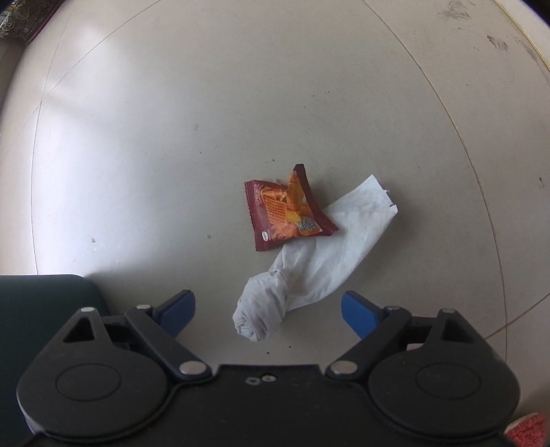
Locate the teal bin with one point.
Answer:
(41, 295)

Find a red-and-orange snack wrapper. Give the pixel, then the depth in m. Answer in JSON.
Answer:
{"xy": [285, 213], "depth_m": 0.197}

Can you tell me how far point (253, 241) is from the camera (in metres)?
0.22

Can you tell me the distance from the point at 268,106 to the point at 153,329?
21.2cm

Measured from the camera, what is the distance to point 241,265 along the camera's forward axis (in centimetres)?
22.2

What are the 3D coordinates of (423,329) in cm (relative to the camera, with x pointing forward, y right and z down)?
(7.9, 5.4, 3.5)

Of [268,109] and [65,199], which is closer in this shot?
[268,109]

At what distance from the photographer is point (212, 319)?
0.23 m

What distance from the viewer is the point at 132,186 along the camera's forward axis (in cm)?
24.5

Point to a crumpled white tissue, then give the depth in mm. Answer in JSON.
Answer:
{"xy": [309, 261], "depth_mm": 204}

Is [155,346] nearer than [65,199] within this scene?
Yes

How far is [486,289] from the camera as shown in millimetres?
180

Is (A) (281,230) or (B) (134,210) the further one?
(B) (134,210)

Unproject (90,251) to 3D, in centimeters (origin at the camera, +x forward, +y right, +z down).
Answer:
(25.6, -22.7, 2.0)

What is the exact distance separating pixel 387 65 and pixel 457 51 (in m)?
0.11

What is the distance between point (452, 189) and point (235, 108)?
0.710ft

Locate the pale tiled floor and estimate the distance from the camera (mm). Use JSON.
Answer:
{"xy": [171, 137], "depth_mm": 237}

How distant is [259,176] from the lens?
8.66 inches

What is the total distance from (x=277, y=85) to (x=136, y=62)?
21.7 cm

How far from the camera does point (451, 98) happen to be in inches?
7.36

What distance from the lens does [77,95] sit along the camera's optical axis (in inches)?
10.91
